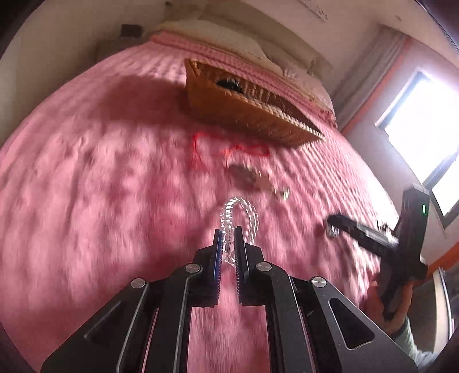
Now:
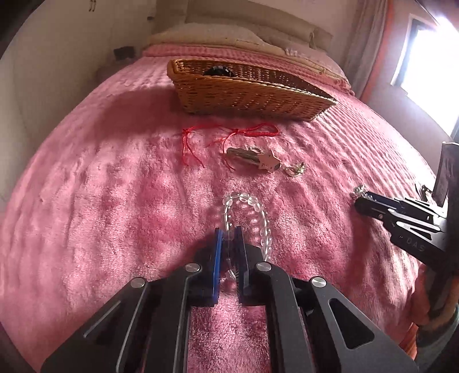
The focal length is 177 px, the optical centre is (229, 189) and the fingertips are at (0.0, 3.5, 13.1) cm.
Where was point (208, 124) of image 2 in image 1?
[214, 133]
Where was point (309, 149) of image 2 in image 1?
[293, 176]
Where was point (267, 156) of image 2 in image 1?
[263, 177]
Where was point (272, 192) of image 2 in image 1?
[263, 209]
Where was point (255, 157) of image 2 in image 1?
[252, 177]
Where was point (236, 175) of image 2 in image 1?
[236, 188]
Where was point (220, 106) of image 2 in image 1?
[225, 118]
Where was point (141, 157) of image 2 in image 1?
[152, 152]
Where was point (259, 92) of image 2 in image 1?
[261, 115]
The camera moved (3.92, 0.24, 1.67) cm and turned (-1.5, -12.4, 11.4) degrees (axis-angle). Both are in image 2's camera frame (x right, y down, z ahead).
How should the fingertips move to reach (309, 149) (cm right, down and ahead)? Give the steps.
Match in image 1: (293, 176)
Lens distortion: too large to triangulate
Depth ≈ 22.5 cm
Right of the camera ≈ 11.2 cm
Down from the camera ≈ -5.6 cm
From the fingertips = (right, down, depth) - fingertips = (11.2, -5.6, 22.5) - (0.0, 3.5, 13.1) = (11.2, -9.1, 9.4) cm
If I closed now, would that point be between the fingertips? no
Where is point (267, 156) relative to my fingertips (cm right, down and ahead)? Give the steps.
Match in image 1: (263, 177)
Lens distortion: small
With the camera's turn undone = (263, 177) rotated by (1.5, 12.4, -11.4) degrees = (301, 160)
Parallax in x = 301 - 267 = 34 px
Pixels from centre = 301 - 229 = 72 px
Depth = (focal length * move right - pixels from centre * move ahead) / parallax = (177 * 3.92 - 72 * 1.67) / 34 = (693.84 - 120.24) / 34 = 573.6 / 34 = 16.9 cm
Right of the camera ≈ 3.7 cm
Down from the camera ≈ -3.3 cm
From the fingertips = (right, down, depth) - fingertips = (3.7, -3.3, 16.9) - (0.0, 3.5, 13.1) = (3.7, -6.8, 3.8) cm
If I closed now, would that point be between the fingertips? no
